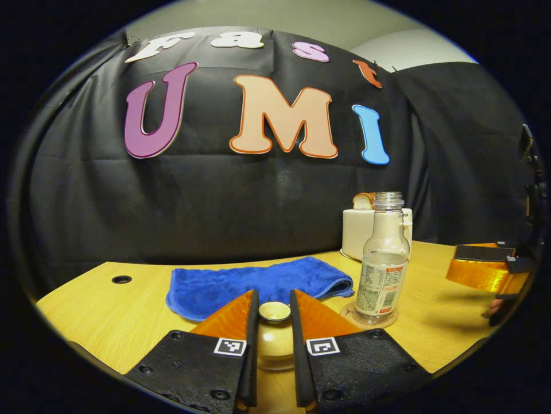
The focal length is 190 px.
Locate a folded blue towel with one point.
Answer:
[257,284]

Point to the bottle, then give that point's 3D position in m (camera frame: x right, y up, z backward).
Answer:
(383, 264), at (0.120, -0.072, -0.170)

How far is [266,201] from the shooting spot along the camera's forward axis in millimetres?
499

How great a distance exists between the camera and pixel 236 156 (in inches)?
18.38

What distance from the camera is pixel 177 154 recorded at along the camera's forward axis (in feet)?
1.387

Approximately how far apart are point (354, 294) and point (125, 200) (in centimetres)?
60.7

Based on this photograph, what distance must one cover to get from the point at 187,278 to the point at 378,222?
1.123ft

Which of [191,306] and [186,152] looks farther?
[186,152]

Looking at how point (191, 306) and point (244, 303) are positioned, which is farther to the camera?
point (191, 306)

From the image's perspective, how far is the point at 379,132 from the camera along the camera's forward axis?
62.3cm

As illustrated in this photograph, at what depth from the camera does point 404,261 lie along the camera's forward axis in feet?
0.538

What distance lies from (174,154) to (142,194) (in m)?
0.150

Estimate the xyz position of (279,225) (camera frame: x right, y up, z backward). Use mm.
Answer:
(11, -58, -516)

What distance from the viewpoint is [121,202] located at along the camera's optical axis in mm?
384

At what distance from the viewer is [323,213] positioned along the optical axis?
551mm

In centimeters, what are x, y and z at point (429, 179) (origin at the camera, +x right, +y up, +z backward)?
(82.8, 17.3, -72.5)

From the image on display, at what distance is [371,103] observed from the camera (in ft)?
2.039

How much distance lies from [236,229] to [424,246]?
0.667 m

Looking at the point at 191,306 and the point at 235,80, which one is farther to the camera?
the point at 235,80
